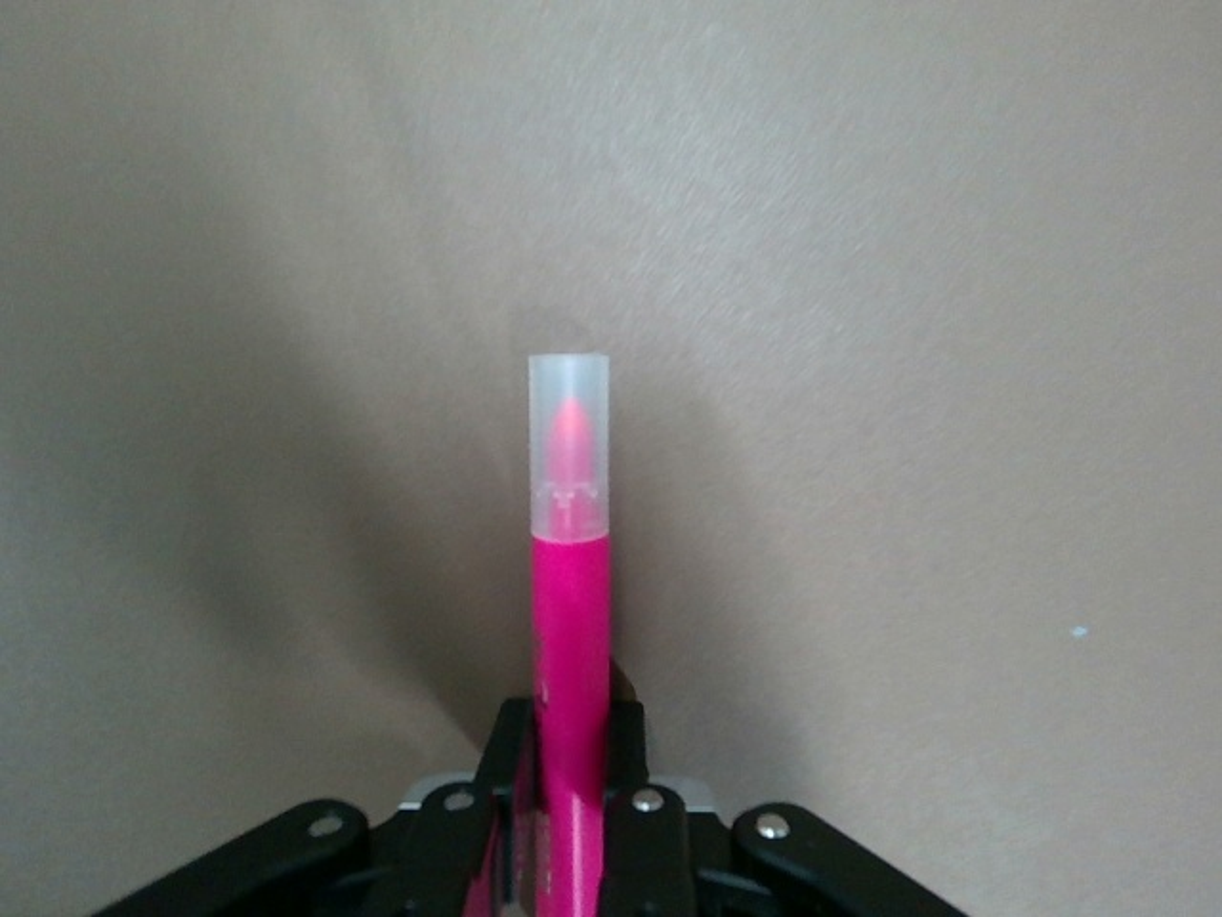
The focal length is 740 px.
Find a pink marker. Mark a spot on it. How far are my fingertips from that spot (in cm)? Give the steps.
Where the fingertips would meet: at (570, 746), depth ≈ 16.4 cm
Pink marker: at (569, 530), depth ≈ 13.4 cm
Ahead = object depth - fingertip depth = 13.4 - 16.4 = -3.0 cm
Right of the fingertips ≈ 0.2 cm
Down from the fingertips ≈ -5.1 cm
Total distance = √(ahead² + right² + down²) = √((-3.0)² + 0.2² + (-5.1)²) = 5.9 cm
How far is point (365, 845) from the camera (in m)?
0.112
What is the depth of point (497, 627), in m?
0.153
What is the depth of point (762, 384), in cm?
14.7
